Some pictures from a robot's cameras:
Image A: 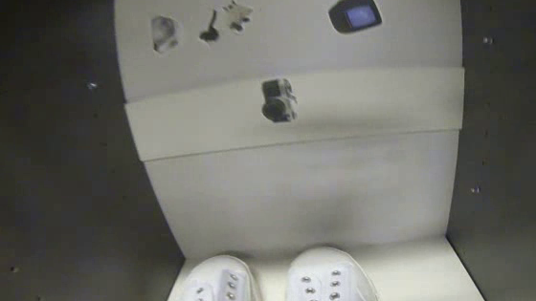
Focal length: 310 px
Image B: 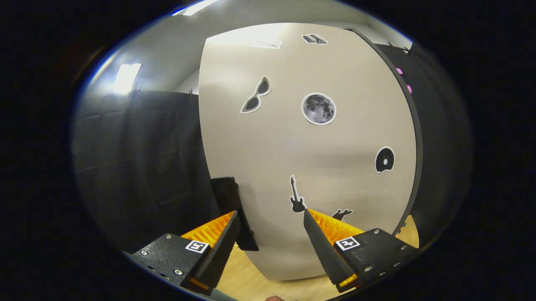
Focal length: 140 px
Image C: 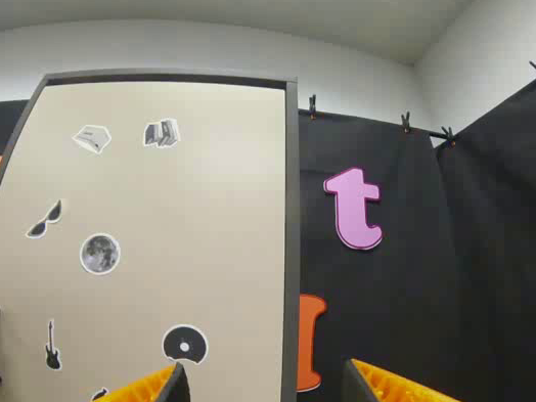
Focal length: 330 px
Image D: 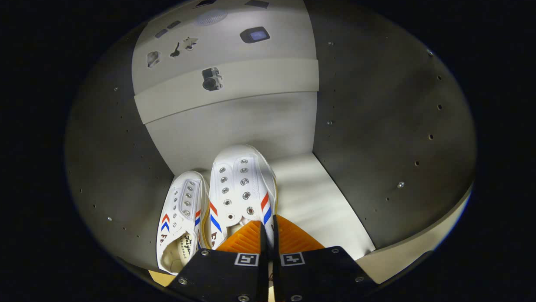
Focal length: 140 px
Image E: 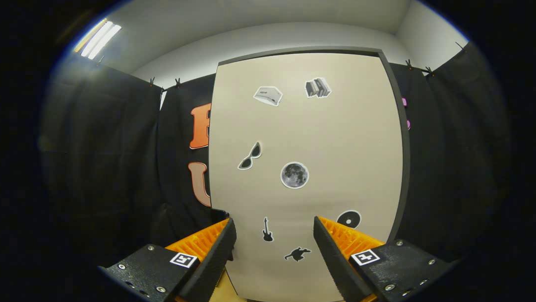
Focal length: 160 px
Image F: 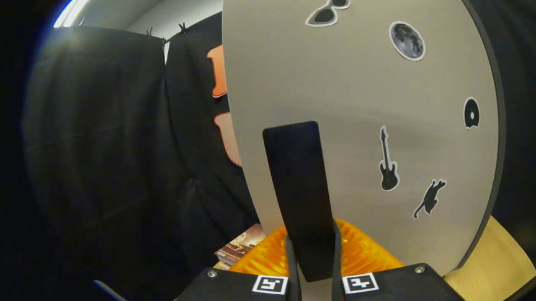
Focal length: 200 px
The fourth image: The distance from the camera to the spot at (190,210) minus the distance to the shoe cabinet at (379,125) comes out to 4.7 cm.
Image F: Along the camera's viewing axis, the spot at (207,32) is 62.9 cm out.
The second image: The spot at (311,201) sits 15.2 cm from the camera.
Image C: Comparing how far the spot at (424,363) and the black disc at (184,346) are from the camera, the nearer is the black disc at (184,346).
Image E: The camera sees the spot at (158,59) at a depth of 171.8 cm.
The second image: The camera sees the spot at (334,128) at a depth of 13.6 cm.
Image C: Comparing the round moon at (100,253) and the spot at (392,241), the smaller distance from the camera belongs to the round moon at (100,253).
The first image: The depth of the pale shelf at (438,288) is 24.1 cm.
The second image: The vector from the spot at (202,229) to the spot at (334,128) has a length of 17.8 cm.
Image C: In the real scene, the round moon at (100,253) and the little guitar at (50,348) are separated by 13.3 cm, point to point.
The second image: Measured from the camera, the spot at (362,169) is 13.1 cm away.
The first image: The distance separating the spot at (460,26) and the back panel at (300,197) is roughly 25.2 cm.
